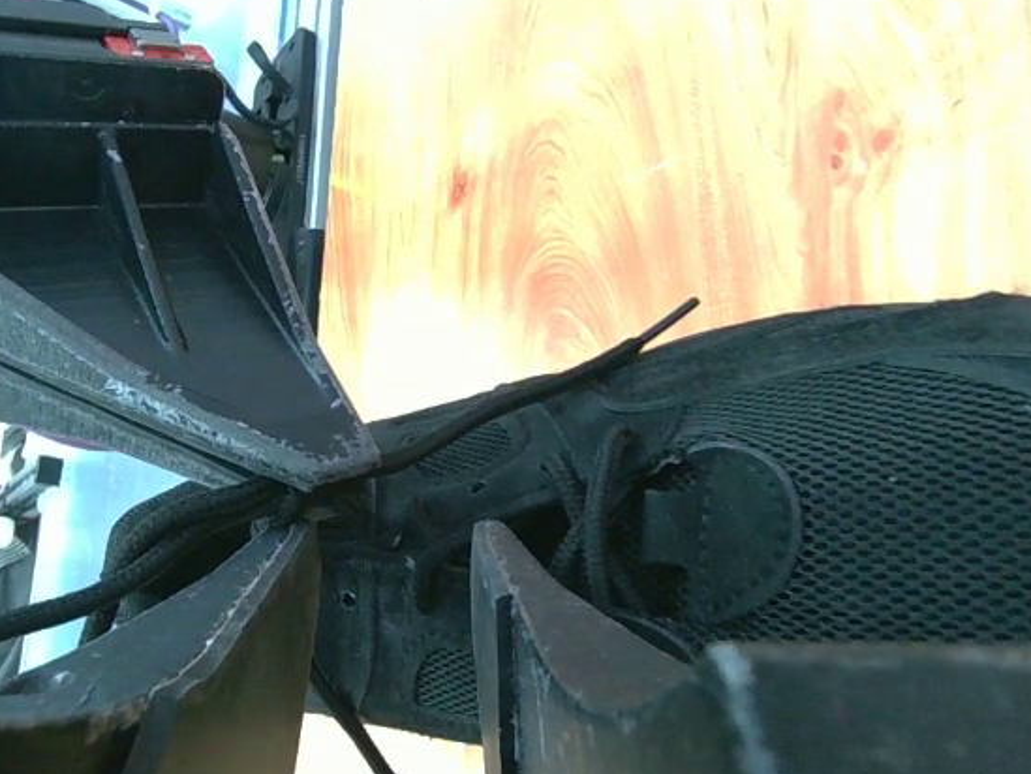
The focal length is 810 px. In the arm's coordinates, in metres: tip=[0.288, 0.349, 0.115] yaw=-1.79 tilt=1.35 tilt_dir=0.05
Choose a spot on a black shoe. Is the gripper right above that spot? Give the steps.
Black shoe: at (866, 474)
Where the gripper would land: (391, 530)
Offset right in the image ≈ 0.072 m
Offset up in the image ≈ 0.001 m
Image right, in the arm's axes = (cos(yaw), sin(yaw)) = (cos(-1.79), sin(-1.79)) = (-0.217, -0.976)
Image up, in the arm's axes = (-sin(yaw), cos(yaw)) = (0.976, -0.217)
Move = offset right × image right + offset up × image up = 0.072 × (-0.217, -0.976) + 0.001 × (0.976, -0.217) = (-0.015, -0.070) m
Goal = tip + move = (0.288, 0.349) + (-0.015, -0.070) = (0.273, 0.279) m
Length of the move = √((-0.015)² + (-0.070)²) = 0.072 m
Lined up (within 0.02 m)? 0.072 ≥ 0.02, so no
